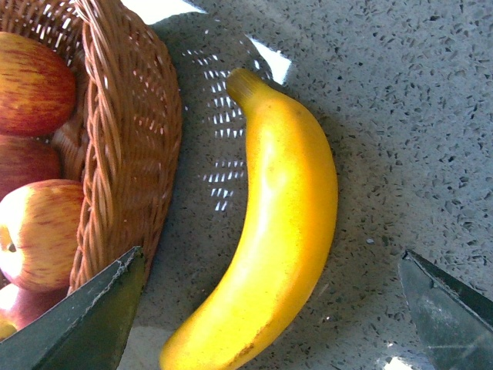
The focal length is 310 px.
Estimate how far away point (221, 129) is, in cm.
18.5
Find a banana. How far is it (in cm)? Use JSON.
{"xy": [269, 280], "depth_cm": 12.7}
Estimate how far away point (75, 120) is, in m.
0.250
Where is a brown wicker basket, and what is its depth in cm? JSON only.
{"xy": [117, 144], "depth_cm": 13.2}
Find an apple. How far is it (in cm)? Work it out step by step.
Position in the image: (40, 213)
Edges: (41, 181), (41, 290)
Size in the image = 290 − 181 = 109 px
Actual size ≈ 6.6 cm
Depth = focal length × actual size ÷ size in the image = 310 × 6.6 ÷ 109 = 18.8 cm
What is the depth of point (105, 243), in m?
0.145
